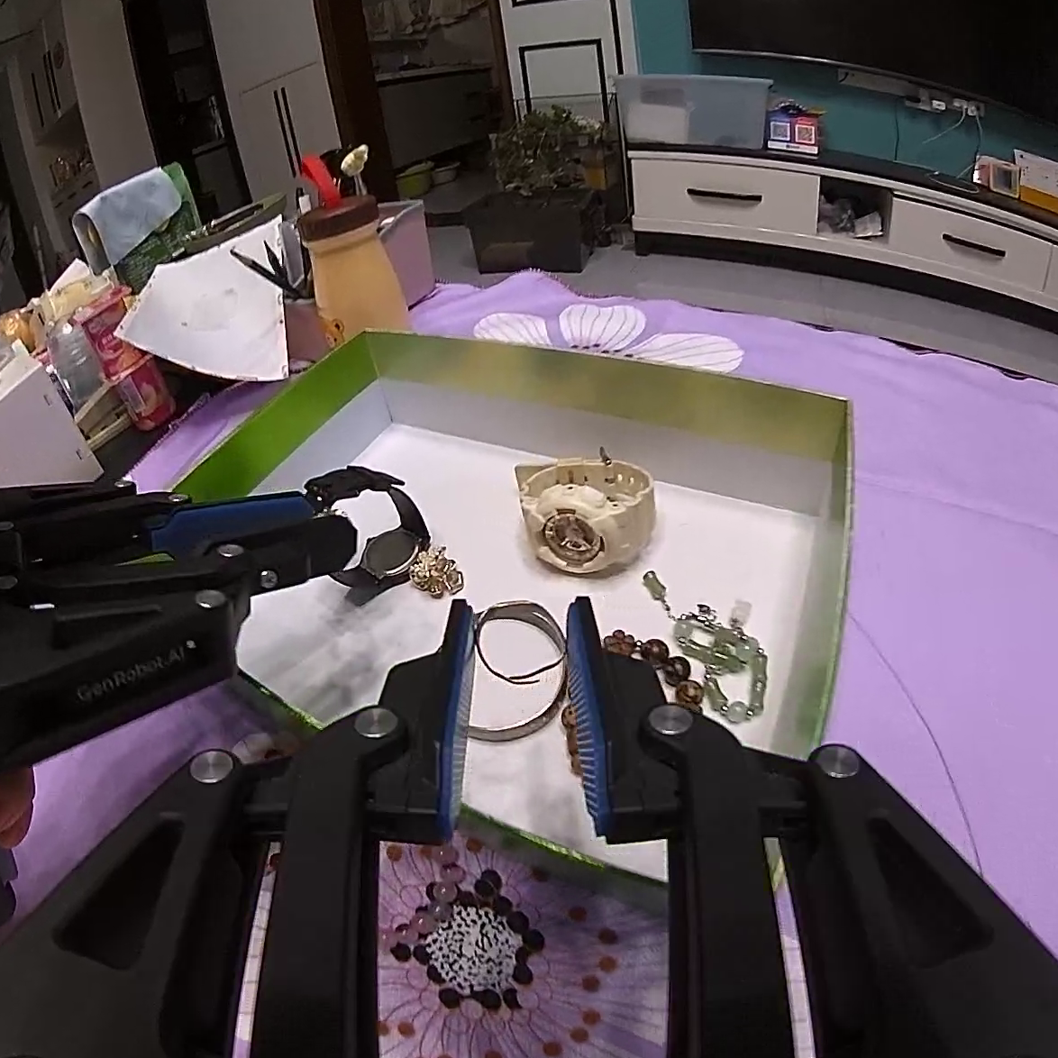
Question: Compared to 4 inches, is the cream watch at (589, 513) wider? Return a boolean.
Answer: false

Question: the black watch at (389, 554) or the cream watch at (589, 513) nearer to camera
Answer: the cream watch

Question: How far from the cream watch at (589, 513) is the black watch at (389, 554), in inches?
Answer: 4.2 inches

